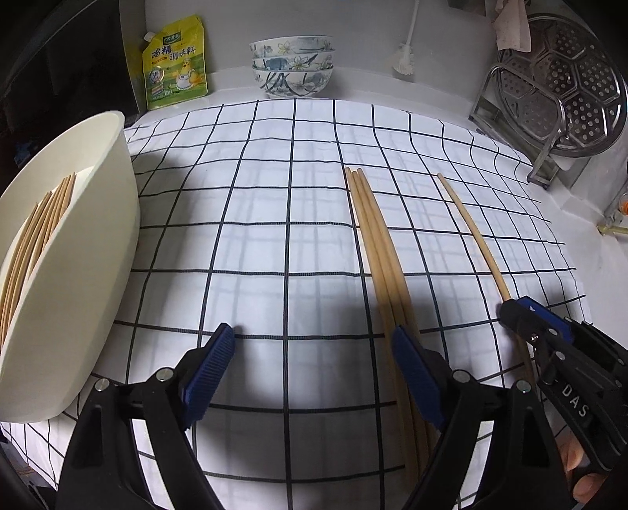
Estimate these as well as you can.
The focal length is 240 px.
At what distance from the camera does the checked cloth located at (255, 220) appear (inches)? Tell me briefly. From the viewpoint of this photo, the checked cloth located at (255, 220) is 6.4 in away.
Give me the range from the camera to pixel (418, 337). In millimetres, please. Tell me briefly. The camera sees pixel (418, 337) at a depth of 125 mm.
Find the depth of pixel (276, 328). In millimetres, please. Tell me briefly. Pixel (276, 328) appears at a camera distance of 124 mm.
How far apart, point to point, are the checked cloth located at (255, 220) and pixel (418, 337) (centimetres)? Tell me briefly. As the crow flies, the checked cloth located at (255, 220) to pixel (418, 337) is 13.1 cm.
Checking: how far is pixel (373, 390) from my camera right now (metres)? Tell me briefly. In this image, the depth of pixel (373, 390) is roughly 0.110 m.
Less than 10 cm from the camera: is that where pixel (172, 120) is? No
